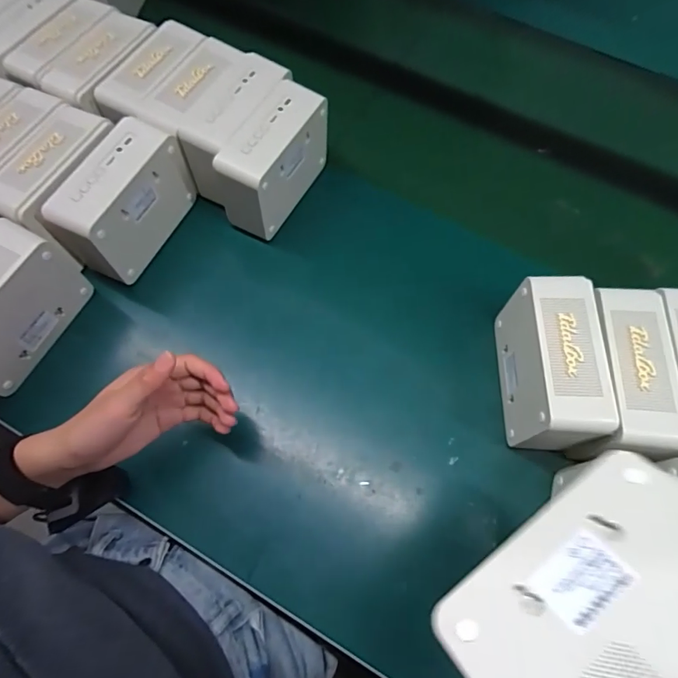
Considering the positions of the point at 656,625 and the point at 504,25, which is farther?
the point at 504,25

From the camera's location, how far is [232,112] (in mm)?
454

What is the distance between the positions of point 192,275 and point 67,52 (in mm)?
261

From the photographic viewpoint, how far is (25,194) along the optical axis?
0.40m

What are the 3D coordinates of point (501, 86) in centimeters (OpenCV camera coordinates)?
(24.7, -38.3, 67.1)

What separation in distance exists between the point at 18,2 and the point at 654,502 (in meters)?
0.75

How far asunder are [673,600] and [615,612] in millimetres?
25

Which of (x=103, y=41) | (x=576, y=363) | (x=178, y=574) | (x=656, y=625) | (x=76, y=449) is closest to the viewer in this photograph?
(x=656, y=625)

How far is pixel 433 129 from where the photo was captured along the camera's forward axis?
587 mm

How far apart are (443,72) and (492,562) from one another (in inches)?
26.35

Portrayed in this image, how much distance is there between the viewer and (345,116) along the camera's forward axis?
1.943ft

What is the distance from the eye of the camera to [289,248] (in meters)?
0.52

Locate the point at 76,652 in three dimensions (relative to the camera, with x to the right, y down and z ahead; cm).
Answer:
(-13.9, 16.6, 23.4)

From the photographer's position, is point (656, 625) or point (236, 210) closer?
point (656, 625)

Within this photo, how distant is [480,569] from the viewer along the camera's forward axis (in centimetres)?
22.0

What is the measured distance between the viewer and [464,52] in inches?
25.59

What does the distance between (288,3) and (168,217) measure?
1.534ft

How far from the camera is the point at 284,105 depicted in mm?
454

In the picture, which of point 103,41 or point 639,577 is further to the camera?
point 103,41

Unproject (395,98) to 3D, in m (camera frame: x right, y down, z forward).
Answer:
(0.080, -0.339, 0.622)

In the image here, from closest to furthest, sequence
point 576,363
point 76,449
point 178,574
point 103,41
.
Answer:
point 76,449, point 576,363, point 178,574, point 103,41

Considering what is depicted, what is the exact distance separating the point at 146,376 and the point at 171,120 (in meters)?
0.28

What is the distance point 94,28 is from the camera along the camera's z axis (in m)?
0.48
